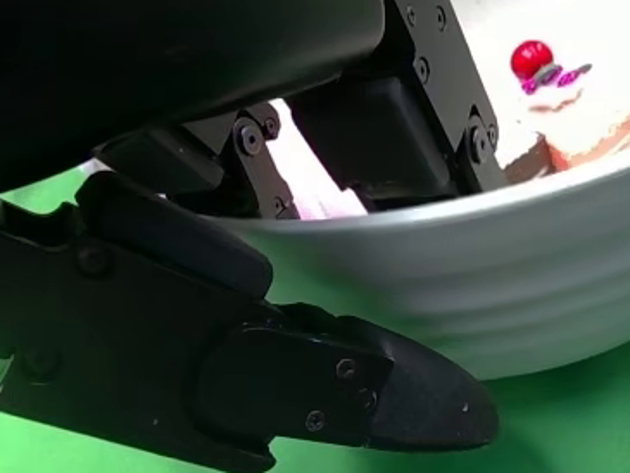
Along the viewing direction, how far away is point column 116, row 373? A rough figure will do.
9 centimeters
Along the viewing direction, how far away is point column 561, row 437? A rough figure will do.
16 centimeters
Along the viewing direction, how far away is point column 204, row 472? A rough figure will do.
20 centimeters
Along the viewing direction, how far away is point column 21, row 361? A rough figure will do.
8 centimeters
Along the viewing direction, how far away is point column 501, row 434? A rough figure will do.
17 centimeters
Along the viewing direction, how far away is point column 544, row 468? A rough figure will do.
16 centimeters
